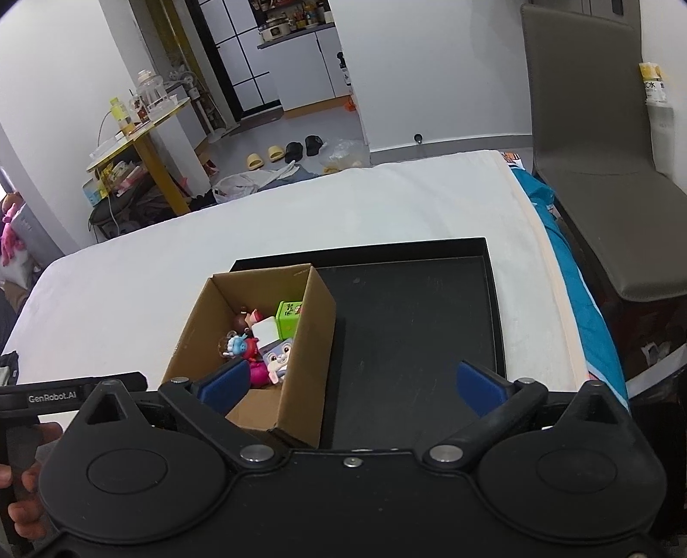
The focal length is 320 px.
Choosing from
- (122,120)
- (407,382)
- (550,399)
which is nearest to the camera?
(550,399)

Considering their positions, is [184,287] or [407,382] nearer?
[407,382]

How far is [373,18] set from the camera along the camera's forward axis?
3.668ft

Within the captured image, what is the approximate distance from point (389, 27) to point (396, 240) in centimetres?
127.3

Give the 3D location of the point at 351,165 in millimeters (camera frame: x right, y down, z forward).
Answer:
(40, -591, 1601)

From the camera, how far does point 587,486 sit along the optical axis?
0.036 m

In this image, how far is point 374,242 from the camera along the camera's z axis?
0.539 meters

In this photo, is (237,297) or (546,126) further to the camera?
(546,126)

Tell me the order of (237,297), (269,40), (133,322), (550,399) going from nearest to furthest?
(550,399), (237,297), (133,322), (269,40)

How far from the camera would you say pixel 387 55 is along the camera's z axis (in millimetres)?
1259

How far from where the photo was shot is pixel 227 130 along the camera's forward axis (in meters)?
3.130

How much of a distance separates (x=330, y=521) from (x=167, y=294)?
679 mm

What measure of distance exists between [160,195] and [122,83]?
78.5 cm

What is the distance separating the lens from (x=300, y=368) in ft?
1.010

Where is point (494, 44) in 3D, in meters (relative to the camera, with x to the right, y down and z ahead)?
(0.712, -1.131, 1.104)

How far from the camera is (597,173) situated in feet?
1.836

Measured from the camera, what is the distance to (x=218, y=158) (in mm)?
2558

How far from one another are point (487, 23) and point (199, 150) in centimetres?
272.2

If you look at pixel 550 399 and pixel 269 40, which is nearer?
pixel 550 399

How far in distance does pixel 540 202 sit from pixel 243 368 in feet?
1.889

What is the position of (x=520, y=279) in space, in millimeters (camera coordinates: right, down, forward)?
(246, 0, 399)

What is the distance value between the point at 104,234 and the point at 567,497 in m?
2.161

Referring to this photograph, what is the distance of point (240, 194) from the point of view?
5.665ft
